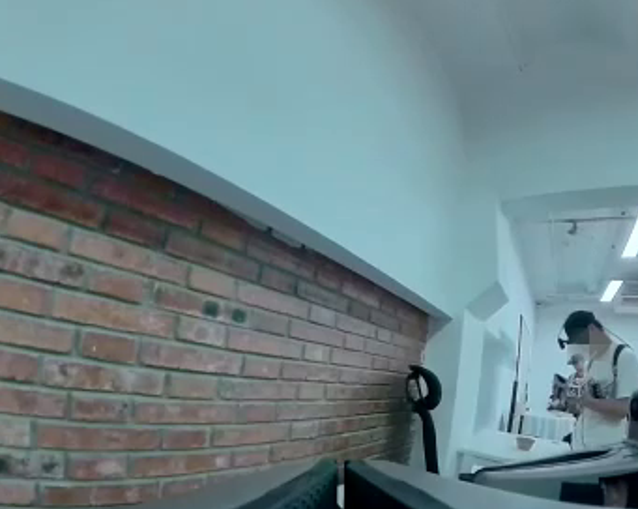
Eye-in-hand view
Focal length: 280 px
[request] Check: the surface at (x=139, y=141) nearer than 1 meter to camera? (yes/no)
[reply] yes
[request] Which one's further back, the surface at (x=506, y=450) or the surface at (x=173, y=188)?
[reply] the surface at (x=506, y=450)
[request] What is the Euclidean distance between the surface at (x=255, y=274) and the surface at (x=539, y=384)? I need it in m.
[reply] around 5.765 meters
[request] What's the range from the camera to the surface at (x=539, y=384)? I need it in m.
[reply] around 3.937 meters
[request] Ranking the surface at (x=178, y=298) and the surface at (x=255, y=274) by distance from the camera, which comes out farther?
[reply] the surface at (x=255, y=274)
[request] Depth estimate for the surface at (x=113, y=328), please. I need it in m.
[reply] around 0.449 meters
